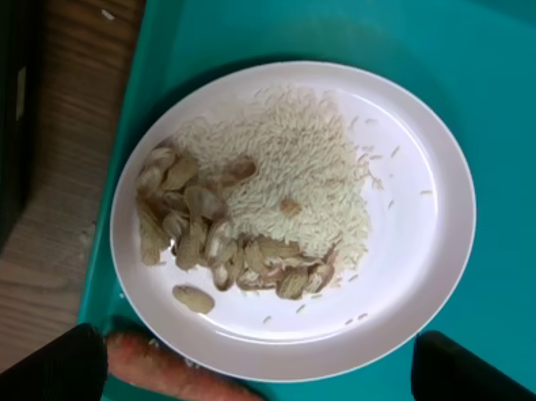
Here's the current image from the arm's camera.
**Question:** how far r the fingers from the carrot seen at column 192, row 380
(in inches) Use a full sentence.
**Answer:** Distance from the claw tips to the carrot seen at column 192, row 380 is estimated at 7.7in.

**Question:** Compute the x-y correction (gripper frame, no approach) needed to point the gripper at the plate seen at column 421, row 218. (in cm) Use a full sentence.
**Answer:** In gripper coordinates, pointing the fingers straight at the plate seen at column 421, row 218 calls for a shift of 8.9cm to the right and 4.7cm down.

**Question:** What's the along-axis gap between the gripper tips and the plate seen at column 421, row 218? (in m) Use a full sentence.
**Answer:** Depth-wise, along the approach, the plate seen at column 421, row 218 lies in front of the fingers by 0.140m.

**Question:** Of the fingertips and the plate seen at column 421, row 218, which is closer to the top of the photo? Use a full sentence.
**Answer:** The plate seen at column 421, row 218 is nearer the top of the photo than the fingertips.

